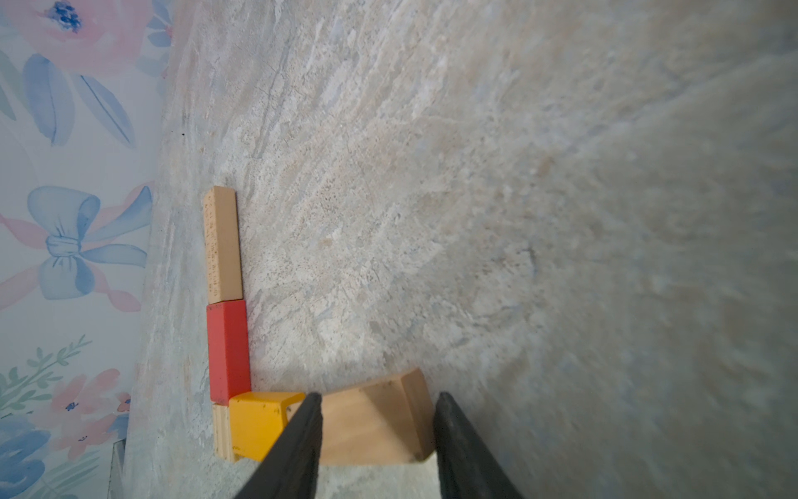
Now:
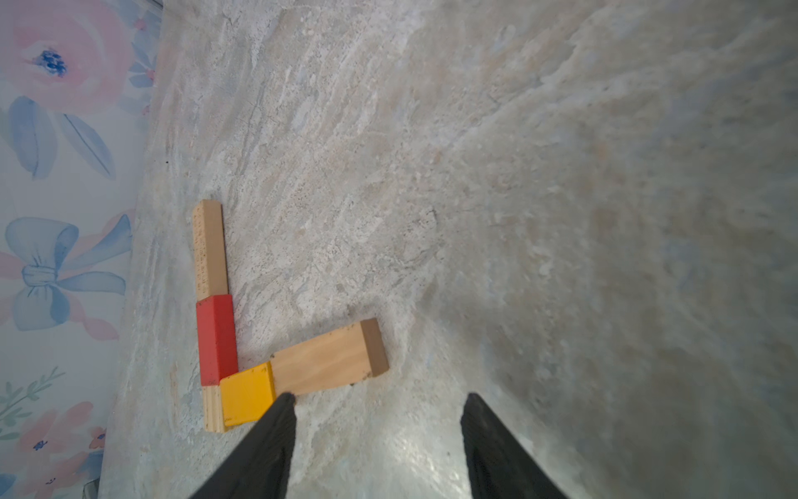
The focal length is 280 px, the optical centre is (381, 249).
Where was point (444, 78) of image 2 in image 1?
[569, 35]
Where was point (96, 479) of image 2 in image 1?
[123, 440]
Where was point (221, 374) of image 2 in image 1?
[231, 392]
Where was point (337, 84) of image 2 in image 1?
[386, 44]
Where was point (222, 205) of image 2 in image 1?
[237, 192]
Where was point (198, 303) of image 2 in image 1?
[209, 307]
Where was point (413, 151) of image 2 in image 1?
[500, 152]
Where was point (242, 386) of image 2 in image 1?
[253, 417]
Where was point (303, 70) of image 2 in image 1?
[339, 25]
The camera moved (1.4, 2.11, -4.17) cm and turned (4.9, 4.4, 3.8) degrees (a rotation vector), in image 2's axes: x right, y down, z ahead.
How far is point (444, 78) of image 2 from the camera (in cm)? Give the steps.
Match in image 1: (569, 35)
Lens distortion: small, but non-square pixels can throw off triangulation
Depth by eye ≈ 12.9 cm
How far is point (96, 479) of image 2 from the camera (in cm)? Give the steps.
Match in image 1: (123, 440)
Lens distortion: small, but non-square pixels can throw off triangulation
Depth by eye ≈ 46.3 cm
